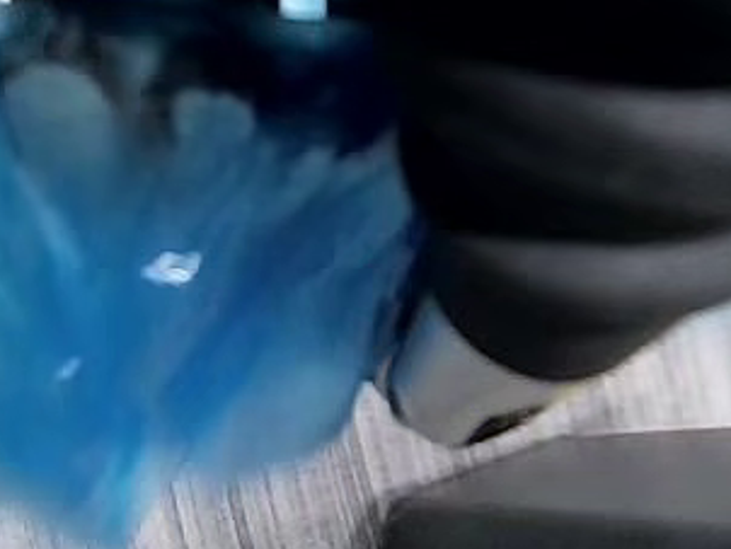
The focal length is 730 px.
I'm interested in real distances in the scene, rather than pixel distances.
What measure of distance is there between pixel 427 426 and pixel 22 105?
2.68 inches

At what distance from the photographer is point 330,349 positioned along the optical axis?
0.341 feet

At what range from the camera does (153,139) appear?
9.1 cm

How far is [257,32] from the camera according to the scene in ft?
0.282

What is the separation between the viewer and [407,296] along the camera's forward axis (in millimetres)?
100

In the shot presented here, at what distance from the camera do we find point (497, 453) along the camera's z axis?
2.348 feet

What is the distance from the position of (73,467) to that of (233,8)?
0.229ft

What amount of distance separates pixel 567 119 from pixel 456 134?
0.010 metres

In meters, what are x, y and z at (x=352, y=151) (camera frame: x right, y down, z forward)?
(-0.002, -0.015, 0.092)

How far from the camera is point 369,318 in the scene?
0.102m

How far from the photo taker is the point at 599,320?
72 mm

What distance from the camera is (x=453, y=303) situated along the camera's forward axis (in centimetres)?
8.1

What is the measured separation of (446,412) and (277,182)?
3.8cm

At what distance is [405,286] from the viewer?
0.099m

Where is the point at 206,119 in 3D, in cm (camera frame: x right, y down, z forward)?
(-1.9, -1.9, 9.0)

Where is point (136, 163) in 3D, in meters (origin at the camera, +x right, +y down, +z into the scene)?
(-0.028, -0.014, 0.092)
